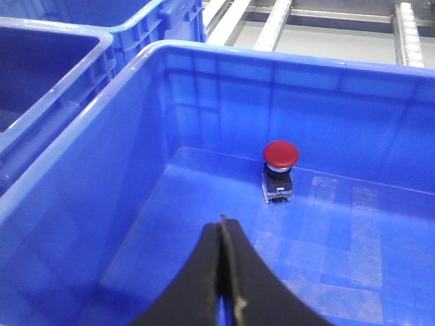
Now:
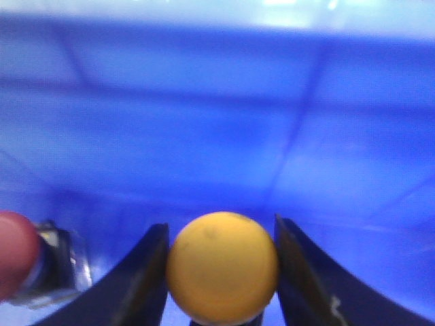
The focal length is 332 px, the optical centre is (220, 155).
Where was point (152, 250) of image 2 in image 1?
on the gripper
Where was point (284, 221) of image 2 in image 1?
on the gripper
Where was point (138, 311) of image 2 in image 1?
on the gripper
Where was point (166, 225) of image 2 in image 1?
on the gripper
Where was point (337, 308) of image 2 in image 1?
on the gripper
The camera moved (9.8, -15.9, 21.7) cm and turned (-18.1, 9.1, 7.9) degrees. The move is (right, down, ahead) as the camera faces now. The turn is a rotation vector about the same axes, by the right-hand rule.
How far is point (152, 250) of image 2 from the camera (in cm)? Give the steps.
Same point in image 1: it moves with the camera, so can't triangulate
Depth: about 9.4 cm
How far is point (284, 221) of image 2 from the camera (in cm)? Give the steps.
Same point in image 1: it moves with the camera, so can't triangulate
Depth: about 11.2 cm
